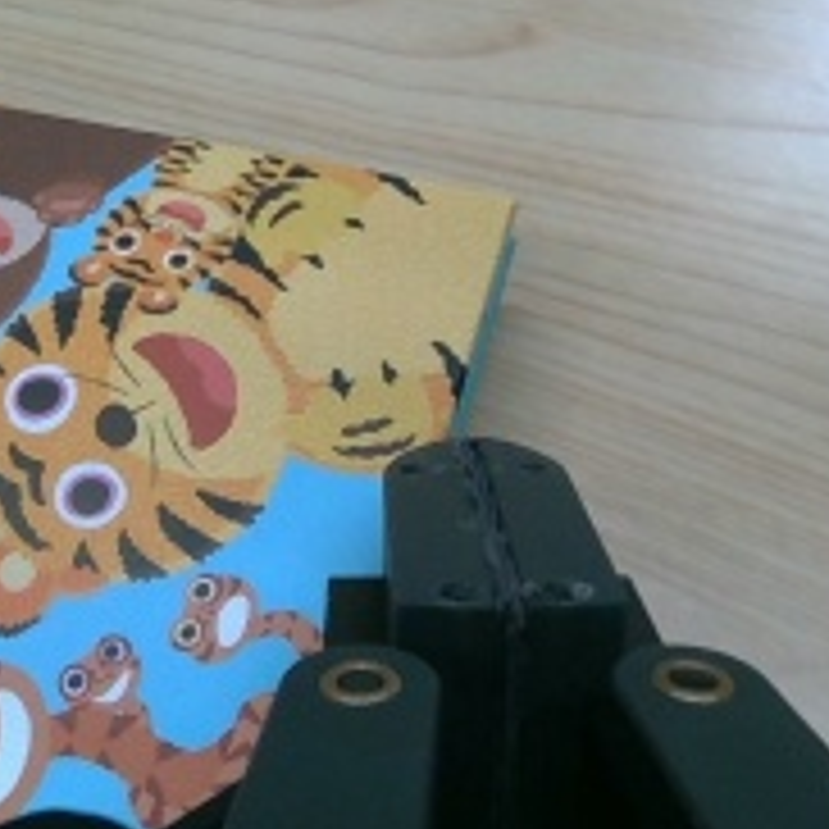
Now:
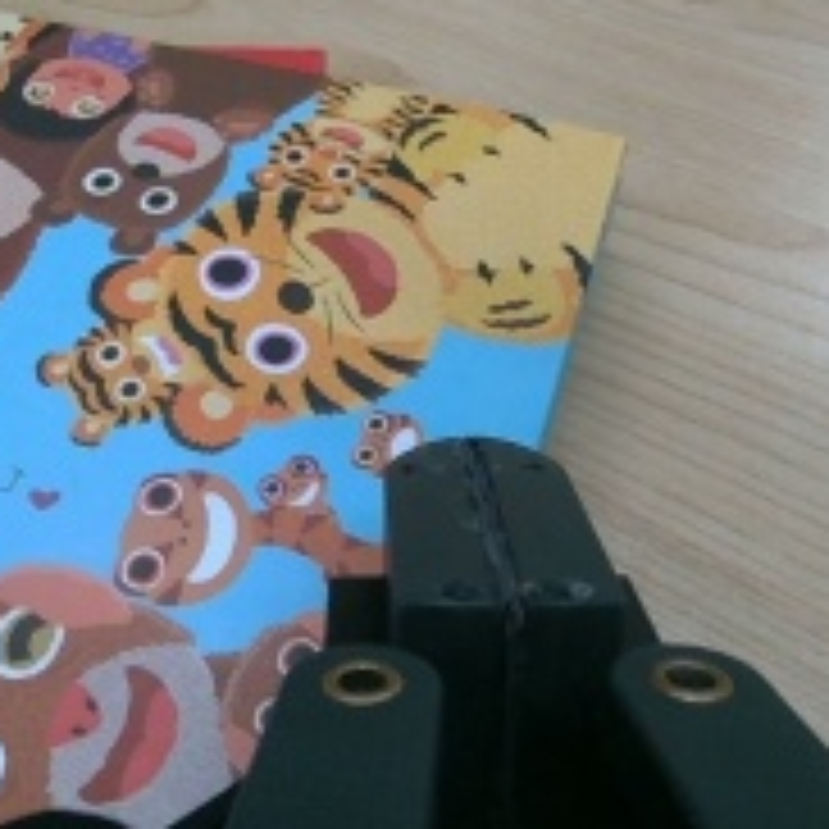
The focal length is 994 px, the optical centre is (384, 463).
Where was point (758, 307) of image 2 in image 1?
[291, 60]
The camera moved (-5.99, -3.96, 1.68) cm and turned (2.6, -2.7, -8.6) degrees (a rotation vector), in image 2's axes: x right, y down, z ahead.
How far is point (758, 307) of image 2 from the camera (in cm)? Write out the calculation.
In image 1: (291, 60)
Lens distortion: small
Without the rotation = (291, 60) rotated by (-2.6, 2.7, 8.6) degrees = (396, 106)
Shift in x = 396 - 758 = -362 px
Pixels from centre = 396 - 384 = 12 px
Depth = (focal length × move right - pixels from centre × move ahead) / shift = (994 × (-5.99) - 12 × 1.68) / (-362) = (-5954.06 - 20.16) / (-362) = -5974.22 / (-362) = 16.5 cm
